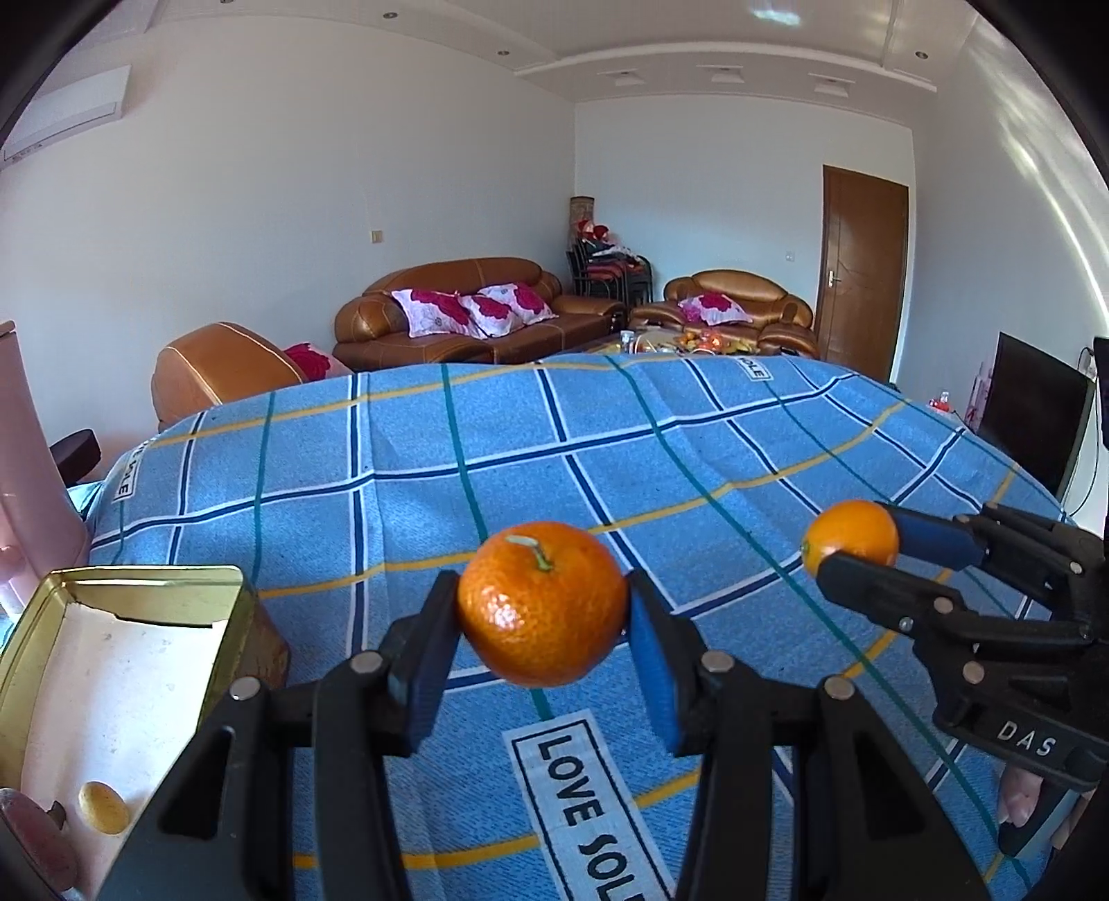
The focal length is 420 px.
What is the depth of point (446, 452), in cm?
29.9
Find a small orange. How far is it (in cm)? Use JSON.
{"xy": [540, 592], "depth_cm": 9.4}
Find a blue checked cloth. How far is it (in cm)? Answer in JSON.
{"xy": [340, 492], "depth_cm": 26.9}
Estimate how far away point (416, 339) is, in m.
2.096
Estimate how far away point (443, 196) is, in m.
2.615
